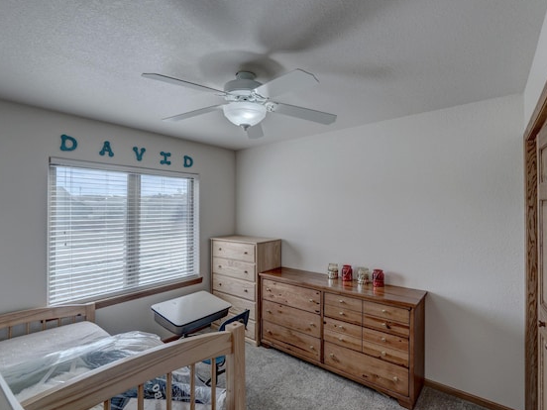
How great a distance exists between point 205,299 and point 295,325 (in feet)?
3.29

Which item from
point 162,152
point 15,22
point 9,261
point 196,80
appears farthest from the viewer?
point 162,152

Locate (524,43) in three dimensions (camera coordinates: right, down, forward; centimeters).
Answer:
(133, -86, 142)

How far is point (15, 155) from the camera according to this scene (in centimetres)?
234

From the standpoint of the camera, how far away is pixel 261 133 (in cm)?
222

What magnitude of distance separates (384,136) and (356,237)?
1.08 metres

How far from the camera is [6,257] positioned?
7.54ft

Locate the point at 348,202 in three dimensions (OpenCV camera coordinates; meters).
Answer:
(0.82, -0.03, 2.98)

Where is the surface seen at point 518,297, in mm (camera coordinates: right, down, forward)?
(1869, 705, 2043)

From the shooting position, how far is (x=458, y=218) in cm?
232

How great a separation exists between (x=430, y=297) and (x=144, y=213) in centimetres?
308

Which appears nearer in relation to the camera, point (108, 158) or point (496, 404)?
point (496, 404)

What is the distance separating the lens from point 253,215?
3.93m

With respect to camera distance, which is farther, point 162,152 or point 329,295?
point 162,152

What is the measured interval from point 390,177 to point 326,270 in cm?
125

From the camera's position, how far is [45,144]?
2496mm

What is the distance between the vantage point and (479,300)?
2203 millimetres

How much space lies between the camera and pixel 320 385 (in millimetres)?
2497

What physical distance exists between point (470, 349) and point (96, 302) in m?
3.41

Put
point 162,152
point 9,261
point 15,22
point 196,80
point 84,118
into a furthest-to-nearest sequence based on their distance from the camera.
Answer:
point 162,152, point 84,118, point 9,261, point 196,80, point 15,22

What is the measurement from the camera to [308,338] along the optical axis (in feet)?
9.17

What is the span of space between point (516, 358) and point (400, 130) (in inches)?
81.8

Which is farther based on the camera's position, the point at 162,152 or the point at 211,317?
the point at 162,152
